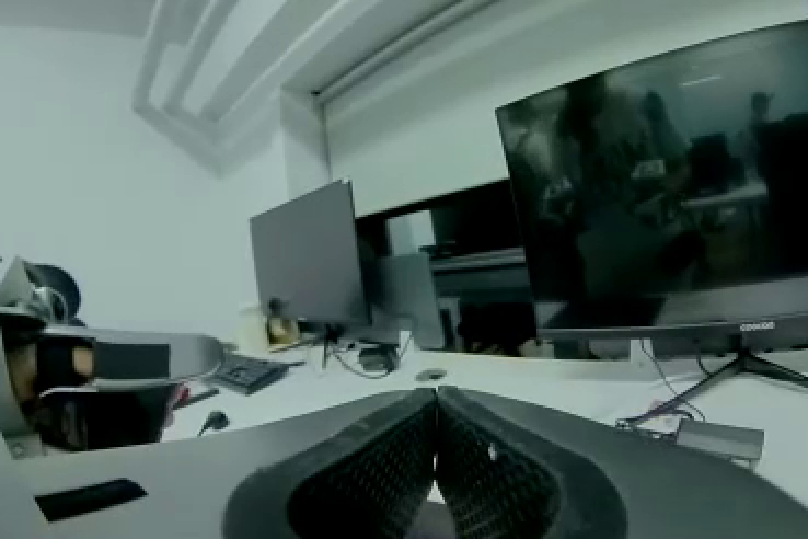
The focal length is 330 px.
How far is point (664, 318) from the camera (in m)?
0.369
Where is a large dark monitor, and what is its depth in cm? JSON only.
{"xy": [301, 242], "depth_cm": 89.6}
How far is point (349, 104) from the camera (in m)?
1.281
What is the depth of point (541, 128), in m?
0.436
